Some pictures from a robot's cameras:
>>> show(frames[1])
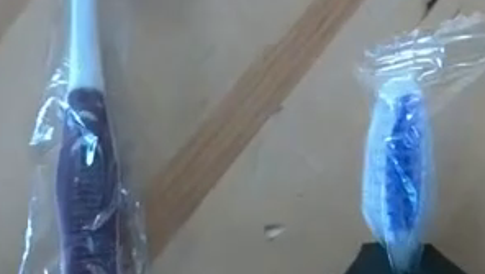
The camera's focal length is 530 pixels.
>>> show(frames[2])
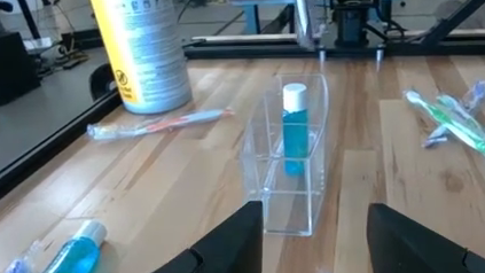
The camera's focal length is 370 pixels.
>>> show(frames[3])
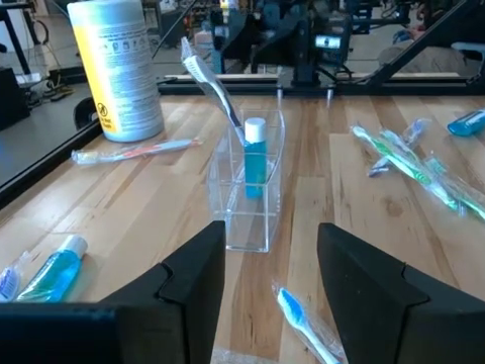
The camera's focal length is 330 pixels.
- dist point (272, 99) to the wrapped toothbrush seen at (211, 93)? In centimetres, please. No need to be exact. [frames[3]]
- Approx. 35 centimetres
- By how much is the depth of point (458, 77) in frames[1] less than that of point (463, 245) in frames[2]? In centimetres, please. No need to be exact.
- 17 centimetres
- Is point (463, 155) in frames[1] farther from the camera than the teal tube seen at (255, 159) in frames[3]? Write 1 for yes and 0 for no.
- 0
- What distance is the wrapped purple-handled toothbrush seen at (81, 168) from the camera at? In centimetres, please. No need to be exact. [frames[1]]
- Approx. 11 centimetres
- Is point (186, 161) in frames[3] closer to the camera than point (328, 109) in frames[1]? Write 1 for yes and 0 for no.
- 0
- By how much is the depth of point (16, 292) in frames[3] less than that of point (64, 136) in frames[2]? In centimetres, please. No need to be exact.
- 23 centimetres
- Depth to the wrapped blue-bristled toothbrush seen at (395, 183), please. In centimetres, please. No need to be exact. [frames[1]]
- Approx. 9 centimetres
